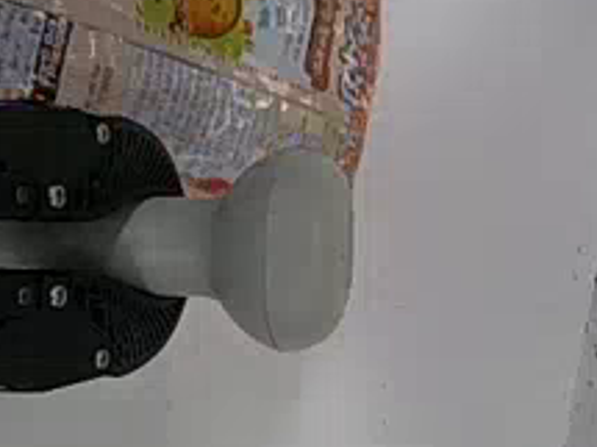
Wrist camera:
- Guess how far point (x=220, y=12) is from the lens. In cm, please. Leave out the unit.
= 29.2
- Between point (x=453, y=51) and point (x=40, y=412), which is nearer the lens?
= point (x=40, y=412)
- Which is nearest the camera out of point (x=56, y=420) and point (x=553, y=434)?
= point (x=56, y=420)
- how far point (x=220, y=312) from point (x=56, y=420)
In cm, please. Leave out the unit.
= 10.4
- How far off is point (x=331, y=68) from point (x=453, y=51) in cm? Leave out the unit.
= 15.3
- distance from camera to point (x=331, y=68) in cm? Leave out the unit.
= 32.9
